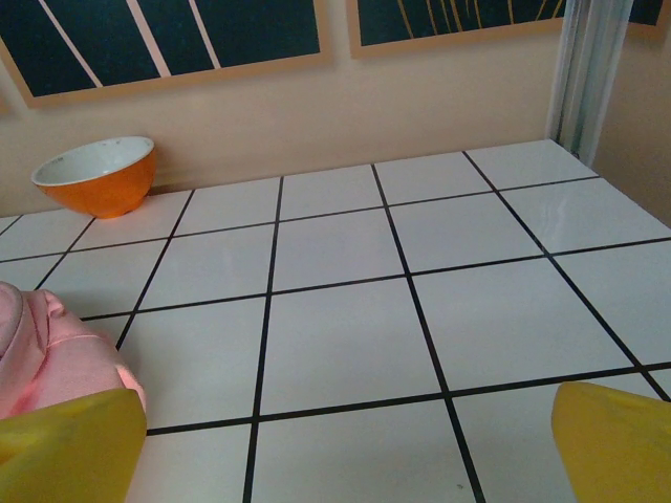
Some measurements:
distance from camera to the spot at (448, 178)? About 40.4 cm
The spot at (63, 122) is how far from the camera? About 44.7 cm
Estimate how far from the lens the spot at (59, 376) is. About 20.0 cm
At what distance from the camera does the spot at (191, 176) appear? About 48.5 cm
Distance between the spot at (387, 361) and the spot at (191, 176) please About 35.3 cm
